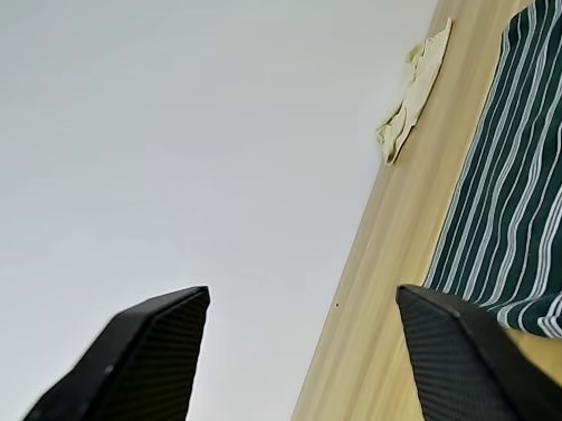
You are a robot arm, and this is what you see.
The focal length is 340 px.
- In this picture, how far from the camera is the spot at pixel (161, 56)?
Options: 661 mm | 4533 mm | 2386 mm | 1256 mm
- 661 mm
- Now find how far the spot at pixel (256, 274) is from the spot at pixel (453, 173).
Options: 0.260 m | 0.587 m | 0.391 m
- 0.391 m
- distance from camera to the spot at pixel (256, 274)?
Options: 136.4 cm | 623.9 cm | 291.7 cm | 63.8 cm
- 63.8 cm
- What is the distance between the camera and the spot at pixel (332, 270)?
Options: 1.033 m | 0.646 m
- 0.646 m
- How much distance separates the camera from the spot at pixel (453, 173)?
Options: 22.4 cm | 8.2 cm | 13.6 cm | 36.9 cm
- 36.9 cm
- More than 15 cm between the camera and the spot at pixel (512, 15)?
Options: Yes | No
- Yes
